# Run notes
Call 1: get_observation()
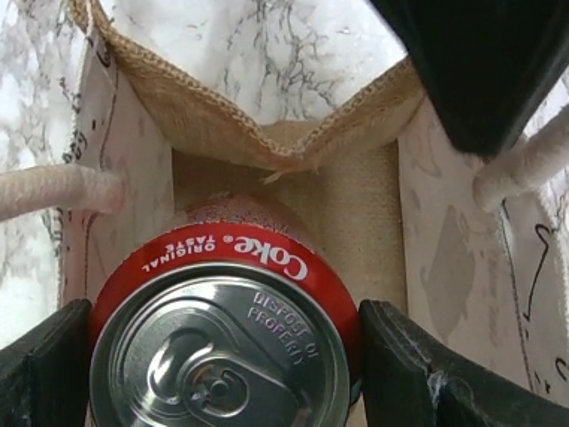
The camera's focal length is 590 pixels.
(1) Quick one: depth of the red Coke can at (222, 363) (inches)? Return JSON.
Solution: {"answer_in": 4.6}
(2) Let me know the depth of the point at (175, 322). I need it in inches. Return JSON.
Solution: {"answer_in": 4.6}
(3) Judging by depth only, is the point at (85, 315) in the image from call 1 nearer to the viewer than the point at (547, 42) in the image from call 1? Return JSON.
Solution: {"answer": false}
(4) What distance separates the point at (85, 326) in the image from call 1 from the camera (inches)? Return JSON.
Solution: {"answer_in": 5.0}
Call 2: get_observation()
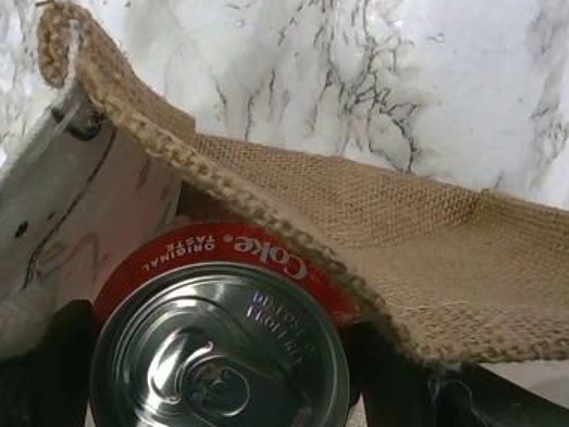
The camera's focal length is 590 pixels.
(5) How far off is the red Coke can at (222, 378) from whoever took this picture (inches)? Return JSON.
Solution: {"answer_in": 4.6}
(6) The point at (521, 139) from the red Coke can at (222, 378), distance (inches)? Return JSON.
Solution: {"answer_in": 6.8}
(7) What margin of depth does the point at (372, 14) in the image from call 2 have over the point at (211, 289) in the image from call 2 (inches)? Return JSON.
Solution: {"answer_in": 4.7}
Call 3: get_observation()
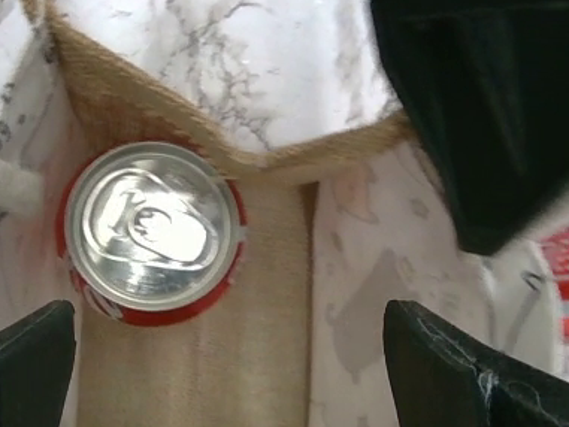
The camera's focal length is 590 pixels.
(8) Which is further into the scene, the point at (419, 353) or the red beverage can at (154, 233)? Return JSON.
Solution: {"answer": "red beverage can at (154, 233)"}
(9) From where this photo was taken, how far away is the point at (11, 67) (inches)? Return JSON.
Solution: {"answer_in": 11.6}
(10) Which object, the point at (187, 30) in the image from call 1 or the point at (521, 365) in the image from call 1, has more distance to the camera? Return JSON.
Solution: {"answer": "point at (187, 30) in the image from call 1"}
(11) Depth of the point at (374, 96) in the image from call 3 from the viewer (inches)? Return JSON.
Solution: {"answer_in": 13.3}
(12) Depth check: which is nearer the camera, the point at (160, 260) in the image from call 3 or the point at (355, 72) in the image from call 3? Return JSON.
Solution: {"answer": "point at (160, 260) in the image from call 3"}
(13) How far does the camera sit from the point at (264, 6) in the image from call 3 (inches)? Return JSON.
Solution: {"answer_in": 13.0}
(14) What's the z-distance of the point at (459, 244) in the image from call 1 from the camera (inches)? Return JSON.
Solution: {"answer_in": 8.3}
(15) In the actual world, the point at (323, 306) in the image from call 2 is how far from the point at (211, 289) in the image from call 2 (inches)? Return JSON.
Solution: {"answer_in": 0.9}
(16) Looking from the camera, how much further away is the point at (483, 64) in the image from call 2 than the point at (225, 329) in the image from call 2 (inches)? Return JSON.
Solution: {"answer_in": 4.7}
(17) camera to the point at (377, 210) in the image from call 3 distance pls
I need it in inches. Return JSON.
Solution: {"answer_in": 9.2}
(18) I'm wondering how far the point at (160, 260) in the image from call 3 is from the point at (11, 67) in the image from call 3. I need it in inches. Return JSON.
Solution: {"answer_in": 6.9}
